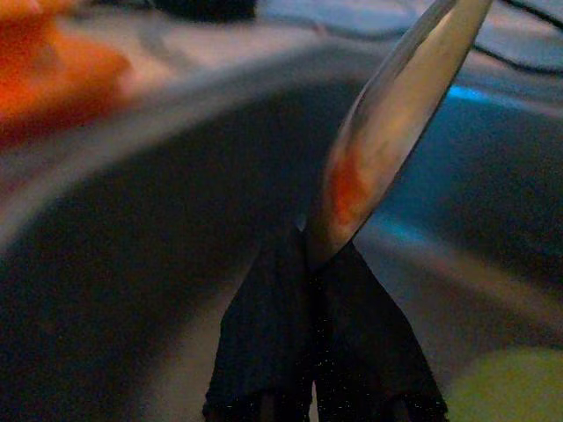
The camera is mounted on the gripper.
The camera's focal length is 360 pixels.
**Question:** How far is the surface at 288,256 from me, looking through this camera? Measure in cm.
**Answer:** 7.4

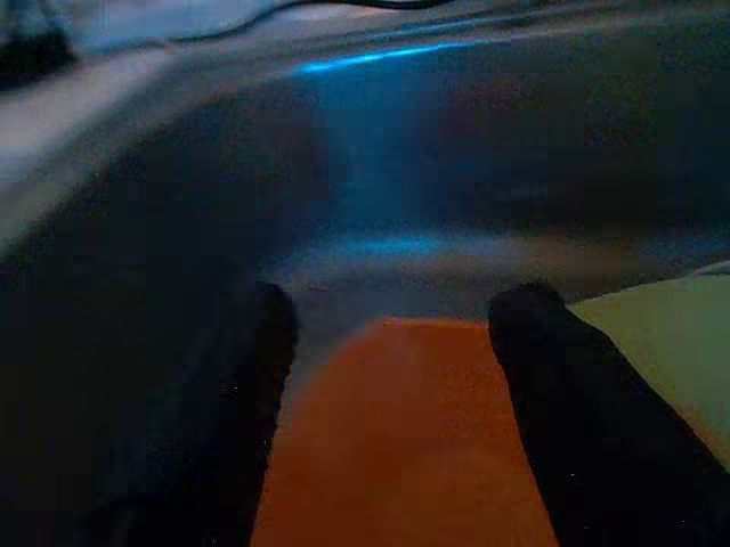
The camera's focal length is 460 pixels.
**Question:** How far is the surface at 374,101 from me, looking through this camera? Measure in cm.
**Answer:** 32.0

